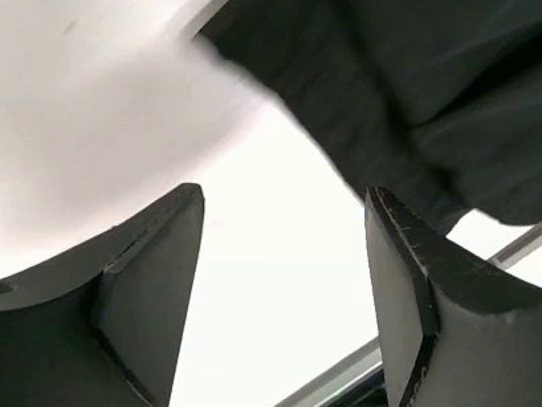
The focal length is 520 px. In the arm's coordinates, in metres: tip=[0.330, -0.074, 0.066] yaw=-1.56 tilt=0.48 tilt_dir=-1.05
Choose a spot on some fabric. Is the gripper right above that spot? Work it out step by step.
Fabric: pixel (485, 7)
Going straight down, the gripper lands at: (221, 96)
Error right in the image ≈ 0.080 m
Error up in the image ≈ 0.035 m
Image right, in the arm's axes = (cos(yaw), sin(yaw)) = (cos(-1.56), sin(-1.56)) = (0.011, -1.000)
Image up, in the arm's axes = (-sin(yaw), cos(yaw)) = (1.000, 0.011)
Move = error right × image right + error up × image up = 0.080 × (0.011, -1.000) + 0.035 × (1.000, 0.011) = (0.036, -0.080) m
Target = tip + move = (0.330, -0.074) + (0.036, -0.080) = (0.366, -0.154) m
Distance to move = √(0.036² + (-0.080)²) = 0.088 m
Lined up (within 0.02 m)? 0.088 ≥ 0.02, so no
